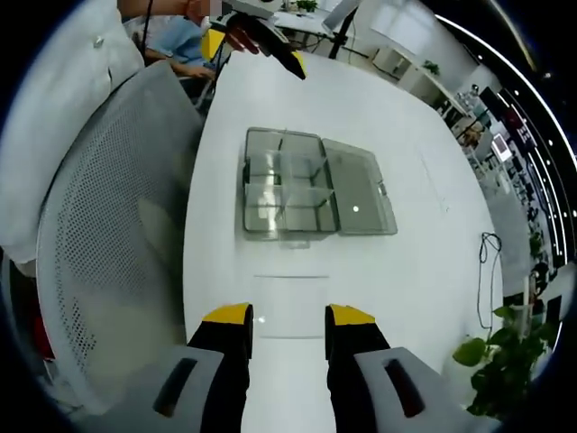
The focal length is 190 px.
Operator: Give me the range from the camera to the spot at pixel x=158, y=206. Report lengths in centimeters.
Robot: 21.0
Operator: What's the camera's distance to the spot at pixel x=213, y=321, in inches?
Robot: 3.2
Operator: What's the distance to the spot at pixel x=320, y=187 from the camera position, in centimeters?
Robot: 27.6
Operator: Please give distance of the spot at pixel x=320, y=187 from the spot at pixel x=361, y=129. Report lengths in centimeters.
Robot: 24.8
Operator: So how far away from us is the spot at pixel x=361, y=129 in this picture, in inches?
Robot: 15.7
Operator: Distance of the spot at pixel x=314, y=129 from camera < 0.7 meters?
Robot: Yes.
